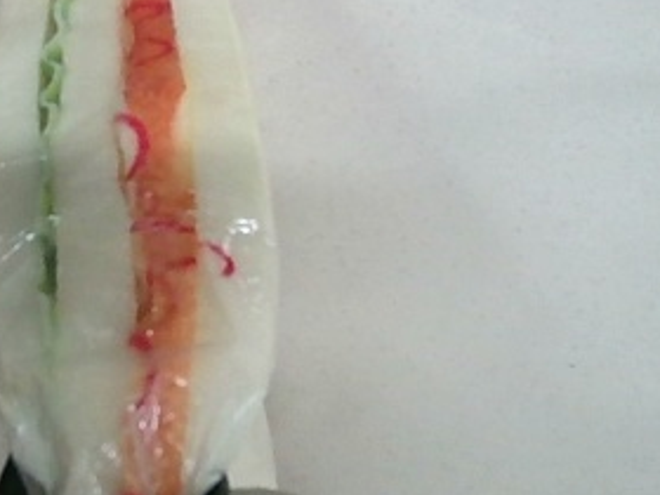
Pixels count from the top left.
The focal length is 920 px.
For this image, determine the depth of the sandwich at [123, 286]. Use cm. Approx. 14 cm
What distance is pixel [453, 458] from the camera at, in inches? Approx. 10 in
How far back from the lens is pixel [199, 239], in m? Approx. 0.14 m
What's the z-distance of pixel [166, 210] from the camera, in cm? Approx. 15 cm
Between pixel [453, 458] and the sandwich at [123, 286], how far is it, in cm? Approx. 13 cm
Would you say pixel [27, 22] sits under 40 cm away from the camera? Yes
